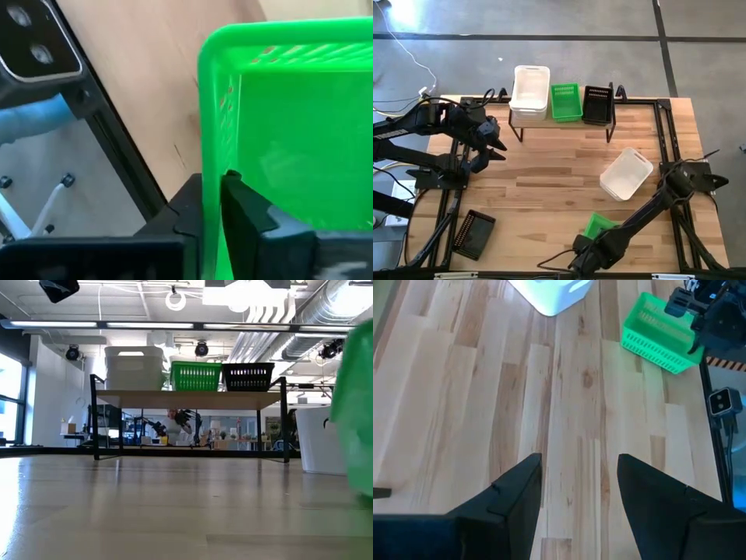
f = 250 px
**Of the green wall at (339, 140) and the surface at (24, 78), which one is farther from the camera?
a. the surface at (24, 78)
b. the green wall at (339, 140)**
b.

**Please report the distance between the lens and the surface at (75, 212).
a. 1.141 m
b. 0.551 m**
a.

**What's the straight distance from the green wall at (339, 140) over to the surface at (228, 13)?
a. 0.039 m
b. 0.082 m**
b.

